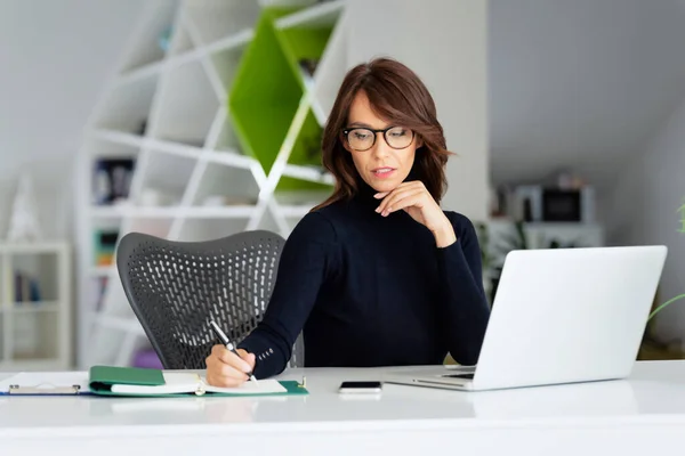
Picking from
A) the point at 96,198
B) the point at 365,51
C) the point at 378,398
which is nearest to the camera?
the point at 378,398

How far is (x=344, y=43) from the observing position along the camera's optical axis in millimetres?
5016

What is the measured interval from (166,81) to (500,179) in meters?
3.18

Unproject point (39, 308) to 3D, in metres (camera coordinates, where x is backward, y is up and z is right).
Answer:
(-6.42, -0.50, -1.87)

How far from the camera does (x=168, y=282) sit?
2.46 metres

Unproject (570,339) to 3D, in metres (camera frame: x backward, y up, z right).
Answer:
(-1.72, -0.18, 0.38)

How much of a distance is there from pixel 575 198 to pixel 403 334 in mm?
5802

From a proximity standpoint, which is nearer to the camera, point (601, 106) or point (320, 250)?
point (320, 250)

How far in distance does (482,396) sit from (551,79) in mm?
5729

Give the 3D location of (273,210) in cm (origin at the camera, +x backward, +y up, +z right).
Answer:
(-541, 9, -36)

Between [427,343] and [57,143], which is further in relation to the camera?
[57,143]

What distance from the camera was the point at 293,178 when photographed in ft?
18.2

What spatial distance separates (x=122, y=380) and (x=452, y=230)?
75 cm

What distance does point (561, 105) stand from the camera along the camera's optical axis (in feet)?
24.0

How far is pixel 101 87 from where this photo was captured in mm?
6277

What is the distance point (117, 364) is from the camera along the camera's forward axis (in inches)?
237

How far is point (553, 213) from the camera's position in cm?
771

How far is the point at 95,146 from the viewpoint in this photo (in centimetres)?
628

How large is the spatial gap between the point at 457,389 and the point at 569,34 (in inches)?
212

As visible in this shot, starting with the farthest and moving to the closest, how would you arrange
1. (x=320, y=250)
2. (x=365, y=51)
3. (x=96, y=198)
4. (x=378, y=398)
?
(x=96, y=198) > (x=365, y=51) > (x=320, y=250) > (x=378, y=398)

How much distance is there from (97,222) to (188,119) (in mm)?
920

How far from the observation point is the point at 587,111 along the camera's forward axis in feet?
23.9
